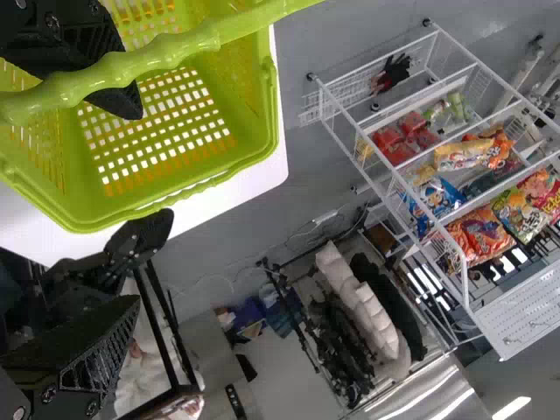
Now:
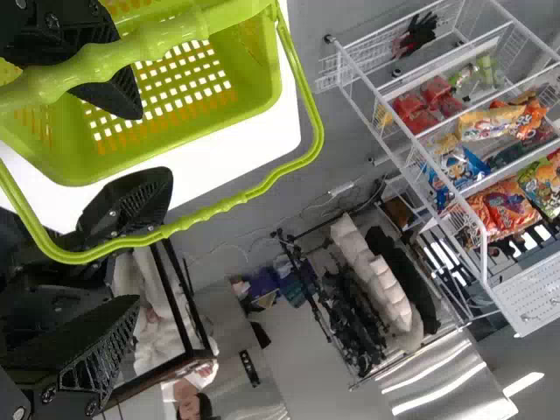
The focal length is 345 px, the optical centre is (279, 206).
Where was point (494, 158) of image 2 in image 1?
[469, 187]
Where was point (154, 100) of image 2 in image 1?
[159, 146]
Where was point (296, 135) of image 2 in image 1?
[284, 168]
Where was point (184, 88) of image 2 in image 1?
[186, 135]
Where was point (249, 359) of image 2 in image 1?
[235, 394]
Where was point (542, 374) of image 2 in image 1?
[529, 399]
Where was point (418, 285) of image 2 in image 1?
[404, 311]
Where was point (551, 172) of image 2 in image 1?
[521, 200]
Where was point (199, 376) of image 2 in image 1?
[185, 414]
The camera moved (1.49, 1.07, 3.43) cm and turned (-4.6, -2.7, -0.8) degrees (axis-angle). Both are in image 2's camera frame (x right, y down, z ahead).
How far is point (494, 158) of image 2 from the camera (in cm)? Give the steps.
Match in image 1: (469, 187)
Lens distortion: small
Corrected for the turn = (469, 187) rotated by (4.6, 2.7, 0.8) degrees = (493, 161)
Parallax in y = 161 − 158 = 3 px, too small to triangulate
Depth by eye ≈ 173.2 cm
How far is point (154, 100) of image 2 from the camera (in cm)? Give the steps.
Match in image 1: (159, 146)
Lens distortion: small
Corrected for the turn = (159, 146) rotated by (4.6, 2.7, 0.8) degrees = (176, 117)
Parallax in x = 176 − 154 = 22 px
Pixels from centre = 176 − 279 = -103 px
Depth = (focal length × move right − pixels from centre × move ahead) / parallax = (345 × 1.49 − (-103) × 3.43) / 22 = (514.05 − (-353.29)) / 22 = 867.34 / 22 = 39.4 cm
